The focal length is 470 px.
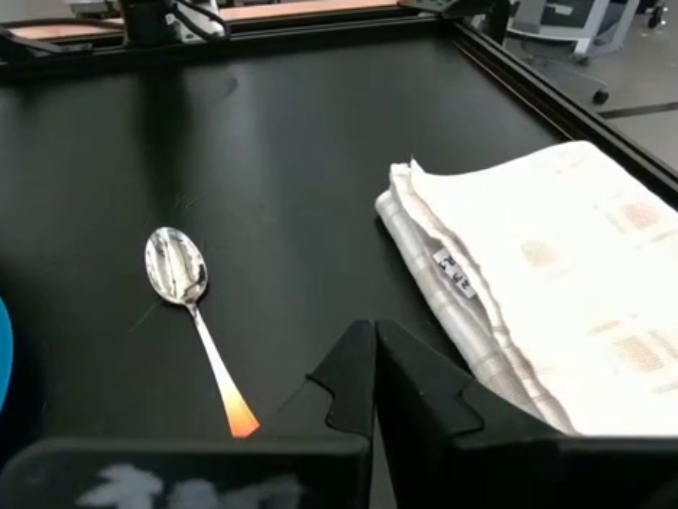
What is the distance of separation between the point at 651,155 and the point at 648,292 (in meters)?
0.18

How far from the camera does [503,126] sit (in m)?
0.43

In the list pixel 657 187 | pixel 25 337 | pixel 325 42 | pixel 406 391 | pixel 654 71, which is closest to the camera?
pixel 406 391

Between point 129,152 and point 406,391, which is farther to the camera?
point 129,152

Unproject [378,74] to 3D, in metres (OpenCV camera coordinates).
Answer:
(0.042, -0.195, 0.509)

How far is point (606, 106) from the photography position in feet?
7.08

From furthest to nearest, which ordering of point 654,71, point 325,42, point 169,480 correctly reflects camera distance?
point 654,71, point 325,42, point 169,480

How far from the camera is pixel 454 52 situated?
1.811 feet

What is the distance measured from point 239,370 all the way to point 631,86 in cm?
267.6

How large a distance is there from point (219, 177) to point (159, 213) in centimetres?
5.8

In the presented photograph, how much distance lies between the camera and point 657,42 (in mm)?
2696

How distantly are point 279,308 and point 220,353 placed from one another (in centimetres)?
4.4

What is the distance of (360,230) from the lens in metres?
0.33

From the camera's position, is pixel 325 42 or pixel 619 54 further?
pixel 619 54

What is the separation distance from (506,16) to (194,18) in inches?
15.61

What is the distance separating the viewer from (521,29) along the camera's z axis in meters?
1.86

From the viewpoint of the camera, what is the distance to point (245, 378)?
0.24m

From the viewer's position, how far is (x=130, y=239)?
317mm

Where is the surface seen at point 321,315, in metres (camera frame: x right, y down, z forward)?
(-0.010, 0.036, 0.274)

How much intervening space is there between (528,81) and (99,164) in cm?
41.2

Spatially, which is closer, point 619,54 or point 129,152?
point 129,152

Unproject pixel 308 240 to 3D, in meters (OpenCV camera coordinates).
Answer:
(-0.021, -0.009, 0.319)

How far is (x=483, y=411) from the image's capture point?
6.3 cm
